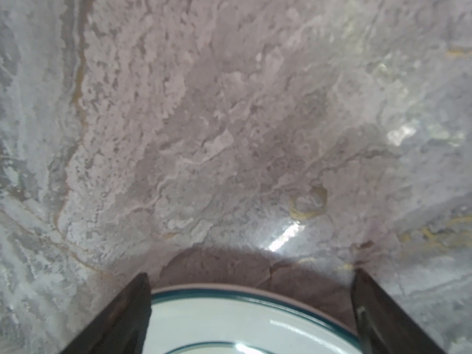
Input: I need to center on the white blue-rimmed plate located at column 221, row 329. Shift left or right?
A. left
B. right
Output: A
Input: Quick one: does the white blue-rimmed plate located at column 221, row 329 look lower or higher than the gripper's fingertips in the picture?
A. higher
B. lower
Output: B
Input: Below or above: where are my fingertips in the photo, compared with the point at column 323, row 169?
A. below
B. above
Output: A
